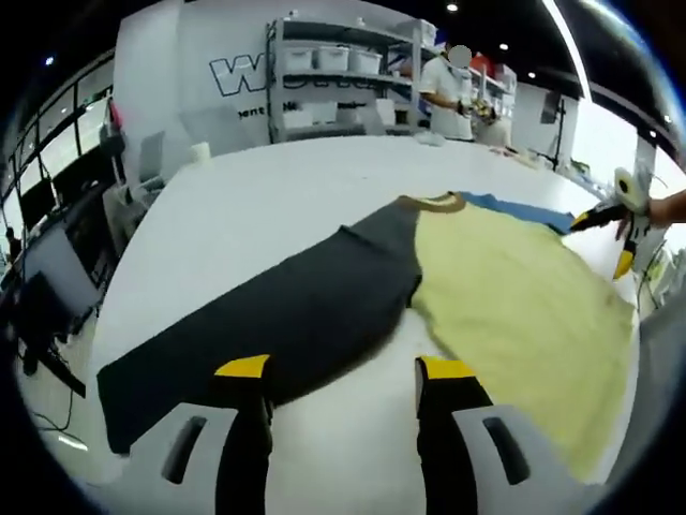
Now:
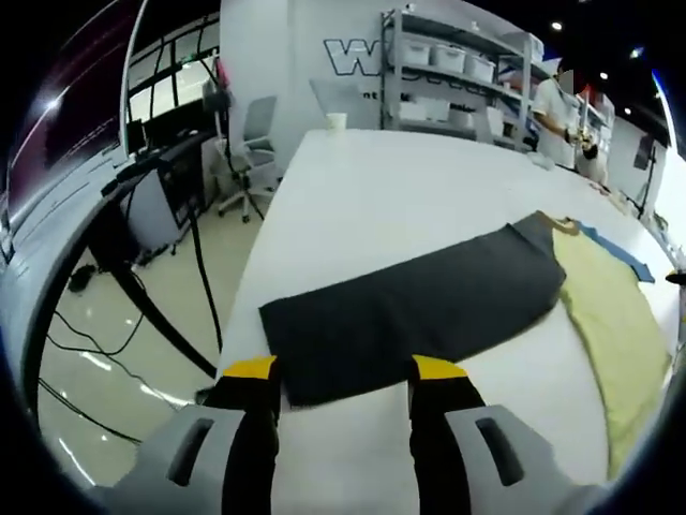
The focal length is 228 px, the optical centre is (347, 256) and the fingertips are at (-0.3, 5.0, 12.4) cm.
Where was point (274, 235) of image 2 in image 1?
[124, 286]
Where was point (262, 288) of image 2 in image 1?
[106, 347]
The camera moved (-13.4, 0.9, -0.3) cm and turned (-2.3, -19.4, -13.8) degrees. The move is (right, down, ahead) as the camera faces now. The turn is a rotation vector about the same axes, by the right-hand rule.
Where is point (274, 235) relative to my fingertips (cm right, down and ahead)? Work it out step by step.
In image 1: (124, 286)
Lens distortion: too large to triangulate
Depth ≈ 25.9 cm
Right of the camera ≈ -8.6 cm
Down from the camera ≈ -2.5 cm
From the fingertips = (right, down, depth) − fingertips = (-8.6, -2.5, 25.9) − (-0.3, 5.0, 12.4) = (-8.3, -7.5, 13.5) cm
Would the fingertips close on that exact spot? no
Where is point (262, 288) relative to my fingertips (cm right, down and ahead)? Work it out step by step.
In image 1: (106, 347)
Lens distortion: too large to triangulate
Depth ≈ 19.7 cm
Right of the camera ≈ -7.8 cm
Down from the camera ≈ 2.8 cm
From the fingertips = (right, down, depth) − fingertips = (-7.8, 2.8, 19.7) − (-0.3, 5.0, 12.4) = (-7.5, -2.2, 7.3) cm
Would the fingertips close on that exact spot? no
